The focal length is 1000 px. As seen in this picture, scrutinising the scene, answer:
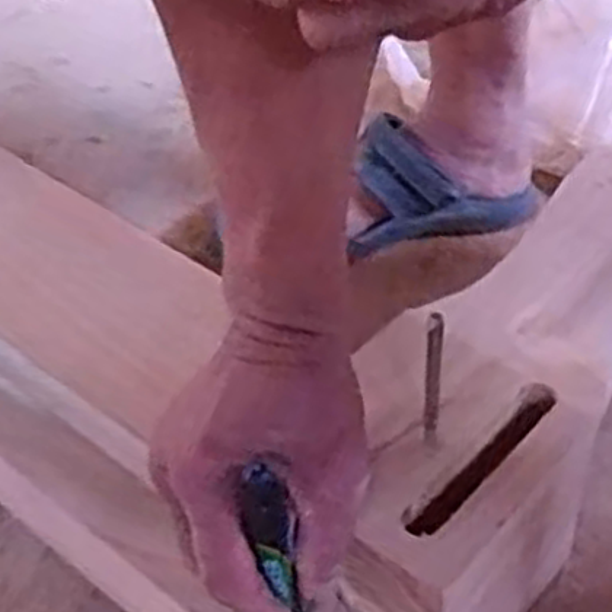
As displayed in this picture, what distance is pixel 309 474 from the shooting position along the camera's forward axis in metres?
0.404

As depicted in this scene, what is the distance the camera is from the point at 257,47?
36.0 cm

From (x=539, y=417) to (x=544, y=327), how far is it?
0.070 meters

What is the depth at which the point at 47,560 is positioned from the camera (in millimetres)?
616

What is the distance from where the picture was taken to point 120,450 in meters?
0.544

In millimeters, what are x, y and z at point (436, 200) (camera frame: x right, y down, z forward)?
(104, -84, 795)

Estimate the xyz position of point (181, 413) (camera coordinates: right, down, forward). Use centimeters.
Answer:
(-5.3, 4.6, 43.2)

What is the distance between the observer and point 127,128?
995 millimetres

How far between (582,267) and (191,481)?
295 millimetres

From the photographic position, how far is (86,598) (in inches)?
23.36

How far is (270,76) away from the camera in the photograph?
1.198 ft

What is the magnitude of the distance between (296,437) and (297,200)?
9.5cm

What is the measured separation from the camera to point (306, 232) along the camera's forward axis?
1.302ft

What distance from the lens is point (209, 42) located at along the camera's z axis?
35.8 centimetres

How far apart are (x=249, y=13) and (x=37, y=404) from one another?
31.9cm

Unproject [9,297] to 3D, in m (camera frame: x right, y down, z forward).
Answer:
(-0.200, -0.005, 0.697)

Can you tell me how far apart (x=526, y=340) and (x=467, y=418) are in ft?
0.220

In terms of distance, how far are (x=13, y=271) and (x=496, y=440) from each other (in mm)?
384
